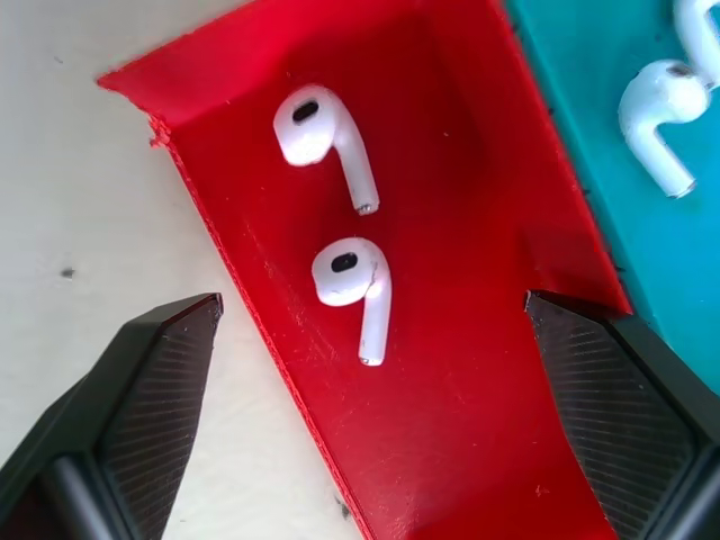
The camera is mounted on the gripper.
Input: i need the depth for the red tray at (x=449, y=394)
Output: Approx. 123 mm
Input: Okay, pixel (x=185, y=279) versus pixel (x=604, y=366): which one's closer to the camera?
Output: Pixel (x=604, y=366)
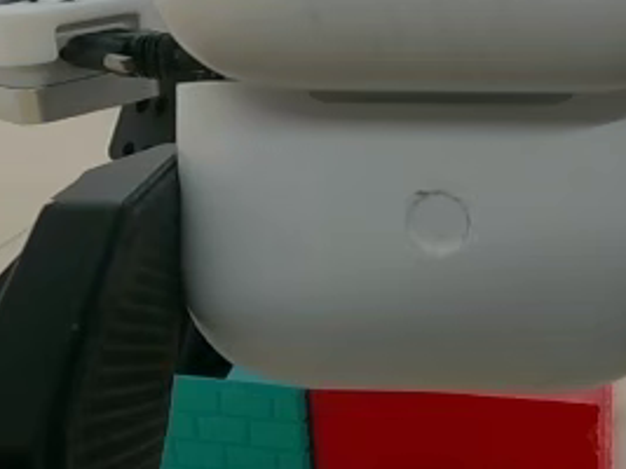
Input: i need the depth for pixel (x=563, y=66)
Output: Approx. 77 mm
